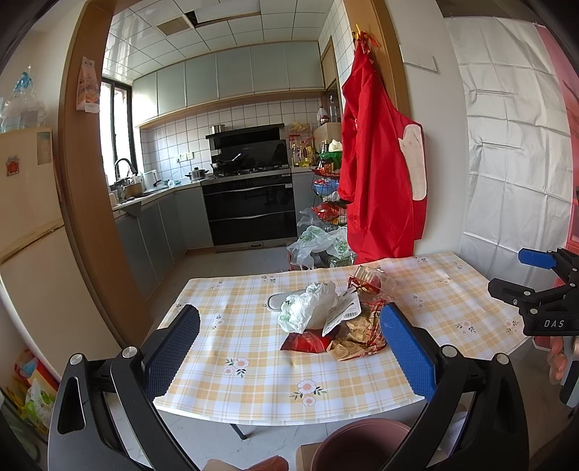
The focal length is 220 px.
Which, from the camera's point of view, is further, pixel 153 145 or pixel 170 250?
pixel 153 145

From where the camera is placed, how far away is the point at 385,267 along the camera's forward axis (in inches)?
31.86

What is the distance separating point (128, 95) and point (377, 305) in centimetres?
325.4

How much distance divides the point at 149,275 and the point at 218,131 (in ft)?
5.66

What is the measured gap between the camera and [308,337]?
19.42 inches

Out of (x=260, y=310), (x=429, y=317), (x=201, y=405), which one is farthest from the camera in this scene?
(x=260, y=310)

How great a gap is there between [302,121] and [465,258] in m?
2.25

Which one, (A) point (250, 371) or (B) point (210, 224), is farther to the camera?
(B) point (210, 224)

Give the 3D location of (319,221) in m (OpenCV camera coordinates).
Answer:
(0.242, -0.149, 1.690)

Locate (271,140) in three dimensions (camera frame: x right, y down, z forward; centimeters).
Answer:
(-18.3, -114.0, 235.3)

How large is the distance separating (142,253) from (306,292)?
1.47 meters

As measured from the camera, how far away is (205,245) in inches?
90.15

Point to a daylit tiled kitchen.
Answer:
[224, 120]

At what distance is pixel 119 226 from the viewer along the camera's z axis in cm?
115.6

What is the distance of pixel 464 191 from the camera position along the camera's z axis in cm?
74.7

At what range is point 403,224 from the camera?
0.77 meters

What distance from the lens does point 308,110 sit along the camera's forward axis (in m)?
2.32

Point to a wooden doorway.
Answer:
[78,174]

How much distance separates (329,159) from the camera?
4.882 ft
